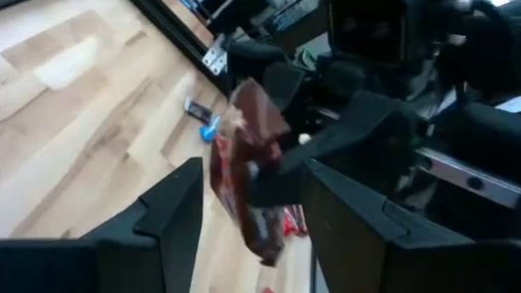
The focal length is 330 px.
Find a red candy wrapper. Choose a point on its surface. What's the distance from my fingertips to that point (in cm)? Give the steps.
Where the fingertips would meet: pixel (253, 172), depth ~ 11.0 cm
Red candy wrapper: pixel (245, 151), depth ~ 12.4 cm
Forward = object depth - fingertip depth = 12.4 - 11.0 = 1.4 cm
Right of the fingertips ~ -0.1 cm
Down from the fingertips ~ -0.6 cm
Total distance = sqrt(forward**2 + right**2 + down**2) = sqrt(1.4**2 + (-0.1)**2 + (-0.6)**2) = 1.5 cm
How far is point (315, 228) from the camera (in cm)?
9.1
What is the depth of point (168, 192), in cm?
7.8
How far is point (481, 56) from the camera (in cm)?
18.7
